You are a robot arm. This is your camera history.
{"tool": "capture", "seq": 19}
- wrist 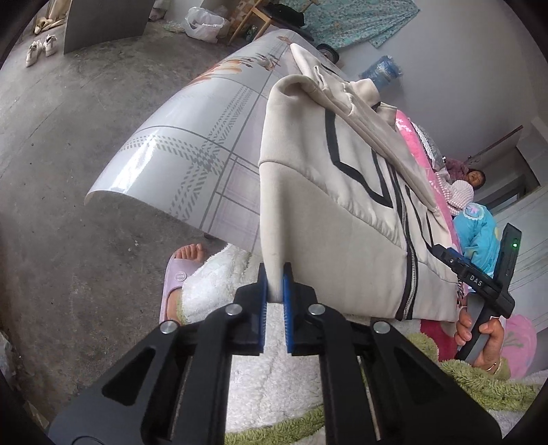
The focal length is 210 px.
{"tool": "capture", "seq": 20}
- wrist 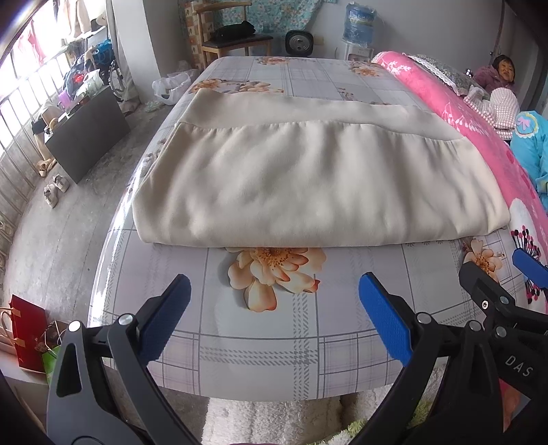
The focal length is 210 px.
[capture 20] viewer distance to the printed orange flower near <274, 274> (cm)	18.3
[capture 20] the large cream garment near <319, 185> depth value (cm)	19.8
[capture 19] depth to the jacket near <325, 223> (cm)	15.7
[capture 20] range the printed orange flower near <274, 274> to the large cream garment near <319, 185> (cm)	9.3
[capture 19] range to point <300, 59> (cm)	29.7
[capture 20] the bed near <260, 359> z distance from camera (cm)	14.3
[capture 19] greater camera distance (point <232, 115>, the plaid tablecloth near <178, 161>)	point <232, 115>
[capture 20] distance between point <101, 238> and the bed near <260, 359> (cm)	98.6
